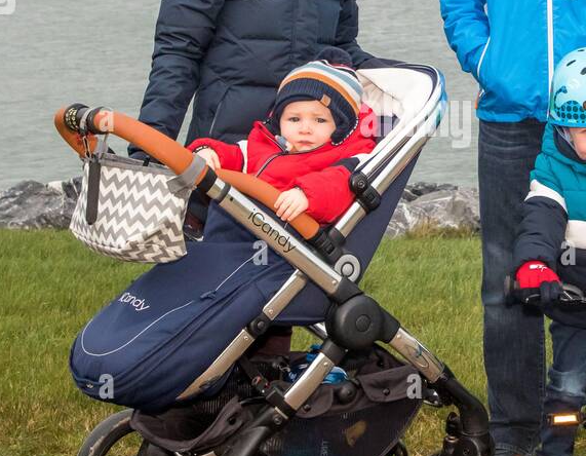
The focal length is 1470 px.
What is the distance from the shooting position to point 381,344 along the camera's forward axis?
5.02 metres

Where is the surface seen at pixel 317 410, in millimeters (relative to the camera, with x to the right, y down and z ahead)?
(69, 503, 4091)

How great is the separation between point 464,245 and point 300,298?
5788mm

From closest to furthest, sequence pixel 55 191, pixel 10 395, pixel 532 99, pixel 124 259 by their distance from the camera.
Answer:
pixel 124 259 → pixel 532 99 → pixel 10 395 → pixel 55 191

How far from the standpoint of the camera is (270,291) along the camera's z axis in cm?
399

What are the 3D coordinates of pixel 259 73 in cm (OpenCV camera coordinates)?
(-10, -47, 443)

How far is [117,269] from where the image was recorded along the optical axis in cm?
842

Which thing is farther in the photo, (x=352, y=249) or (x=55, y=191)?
(x=55, y=191)

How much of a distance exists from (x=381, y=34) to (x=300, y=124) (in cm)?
3998

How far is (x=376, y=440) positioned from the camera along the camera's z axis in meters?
4.27

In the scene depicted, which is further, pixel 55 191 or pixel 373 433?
pixel 55 191

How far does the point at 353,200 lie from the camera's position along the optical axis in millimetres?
4137

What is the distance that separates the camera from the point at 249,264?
13.2 ft

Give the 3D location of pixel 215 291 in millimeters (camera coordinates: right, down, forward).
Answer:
(-207, 168, 3963)

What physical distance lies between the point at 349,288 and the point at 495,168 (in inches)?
40.9

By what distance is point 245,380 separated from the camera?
13.9ft

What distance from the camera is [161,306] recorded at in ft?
13.1

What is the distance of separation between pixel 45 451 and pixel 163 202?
1.82 m

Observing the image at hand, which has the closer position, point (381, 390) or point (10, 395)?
point (381, 390)

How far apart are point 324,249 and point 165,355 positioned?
522mm

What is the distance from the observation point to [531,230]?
419cm

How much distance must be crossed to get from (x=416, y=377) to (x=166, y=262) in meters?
0.82

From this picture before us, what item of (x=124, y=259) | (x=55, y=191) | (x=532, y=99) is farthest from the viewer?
(x=55, y=191)
